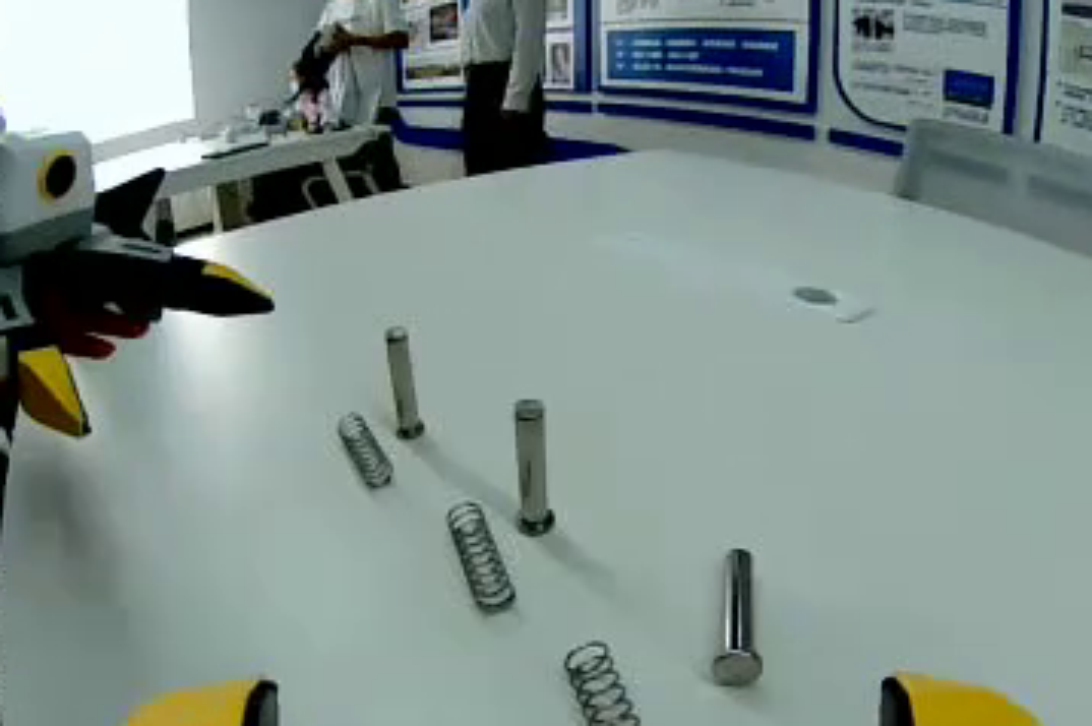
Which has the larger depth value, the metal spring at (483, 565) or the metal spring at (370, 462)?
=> The metal spring at (370, 462)
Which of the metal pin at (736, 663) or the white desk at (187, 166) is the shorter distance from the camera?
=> The metal pin
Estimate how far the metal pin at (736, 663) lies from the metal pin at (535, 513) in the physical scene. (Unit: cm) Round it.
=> 11cm
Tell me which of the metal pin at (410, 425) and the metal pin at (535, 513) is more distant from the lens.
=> The metal pin at (410, 425)
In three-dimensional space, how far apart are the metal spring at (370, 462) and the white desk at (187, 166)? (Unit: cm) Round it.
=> 202cm
